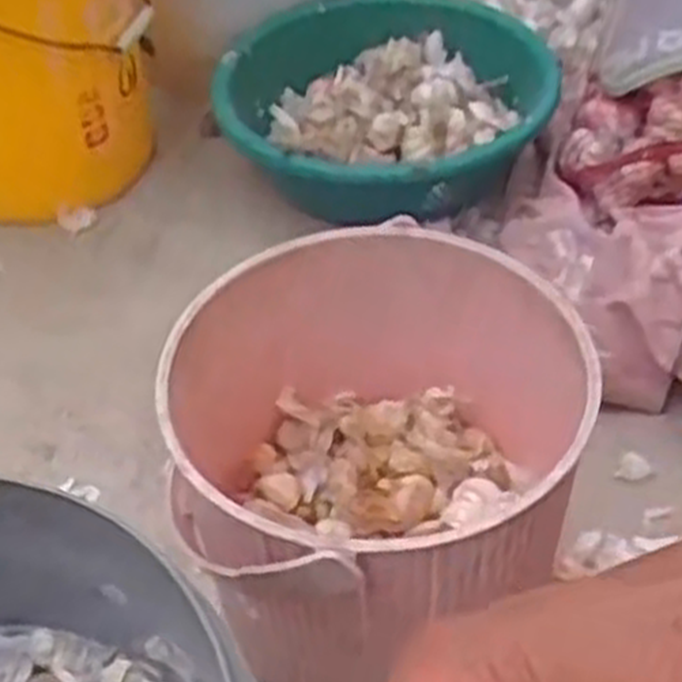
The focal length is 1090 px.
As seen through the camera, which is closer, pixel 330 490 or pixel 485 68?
pixel 330 490

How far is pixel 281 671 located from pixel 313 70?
75.5 cm

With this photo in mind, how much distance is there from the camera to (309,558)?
52.7 centimetres

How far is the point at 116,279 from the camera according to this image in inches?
43.66

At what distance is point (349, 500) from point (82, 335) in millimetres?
435

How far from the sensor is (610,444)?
89.8cm

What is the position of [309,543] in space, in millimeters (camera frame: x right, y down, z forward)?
(-16, 101, 537)

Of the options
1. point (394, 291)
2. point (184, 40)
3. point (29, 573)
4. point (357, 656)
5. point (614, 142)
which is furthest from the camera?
point (184, 40)

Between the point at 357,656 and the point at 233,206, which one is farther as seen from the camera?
the point at 233,206

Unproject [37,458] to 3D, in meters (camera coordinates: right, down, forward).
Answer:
(-0.257, 0.099, 0.919)

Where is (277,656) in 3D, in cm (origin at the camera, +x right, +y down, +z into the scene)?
(-3.9, 19.4, 65.4)

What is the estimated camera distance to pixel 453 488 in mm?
743

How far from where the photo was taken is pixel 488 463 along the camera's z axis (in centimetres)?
75.6

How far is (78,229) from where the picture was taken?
45.27 inches

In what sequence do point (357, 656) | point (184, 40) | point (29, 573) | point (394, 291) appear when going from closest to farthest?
point (29, 573) → point (357, 656) → point (394, 291) → point (184, 40)

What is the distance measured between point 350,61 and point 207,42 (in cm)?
16.5

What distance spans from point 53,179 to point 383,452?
55.8 cm

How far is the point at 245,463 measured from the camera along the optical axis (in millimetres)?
777

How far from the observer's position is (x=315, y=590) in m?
0.542

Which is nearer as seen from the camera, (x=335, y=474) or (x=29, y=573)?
(x=29, y=573)

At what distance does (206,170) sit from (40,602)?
749 mm

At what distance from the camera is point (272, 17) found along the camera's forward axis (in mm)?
1221

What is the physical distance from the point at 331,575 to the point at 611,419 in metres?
0.467
